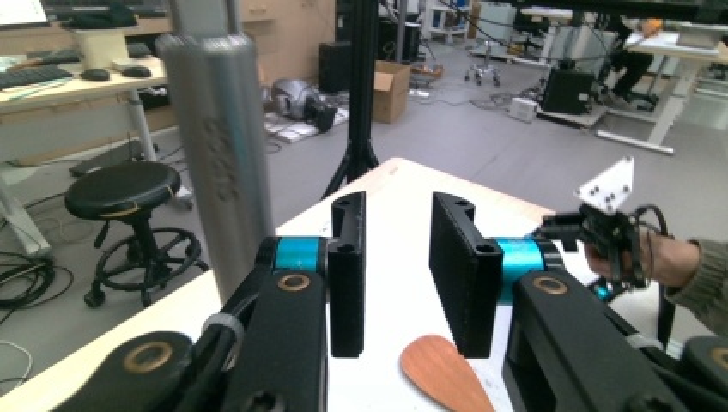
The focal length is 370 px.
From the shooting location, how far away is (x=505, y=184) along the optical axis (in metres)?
2.17

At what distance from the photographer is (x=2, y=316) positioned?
1225mm

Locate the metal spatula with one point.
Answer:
[215, 129]

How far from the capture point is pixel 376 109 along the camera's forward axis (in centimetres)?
282.7

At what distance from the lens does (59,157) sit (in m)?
2.11

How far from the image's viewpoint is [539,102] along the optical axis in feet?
10.38

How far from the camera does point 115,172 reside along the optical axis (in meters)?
1.18

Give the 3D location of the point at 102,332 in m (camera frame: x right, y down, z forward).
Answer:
(-0.845, 0.409, 1.190)

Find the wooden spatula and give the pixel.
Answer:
[443,373]

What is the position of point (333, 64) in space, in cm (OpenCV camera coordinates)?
(-26.8, -124.7, 328.8)

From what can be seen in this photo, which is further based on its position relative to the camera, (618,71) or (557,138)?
(618,71)

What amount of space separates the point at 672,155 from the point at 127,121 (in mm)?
3510

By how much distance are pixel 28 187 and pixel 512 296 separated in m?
2.49

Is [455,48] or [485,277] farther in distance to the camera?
[455,48]

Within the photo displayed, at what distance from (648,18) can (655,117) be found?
9.589ft

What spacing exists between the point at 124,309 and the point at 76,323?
5.45 inches

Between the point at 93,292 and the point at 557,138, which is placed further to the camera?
the point at 557,138

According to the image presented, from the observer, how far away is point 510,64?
480.0cm

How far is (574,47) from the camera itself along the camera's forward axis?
3024 mm
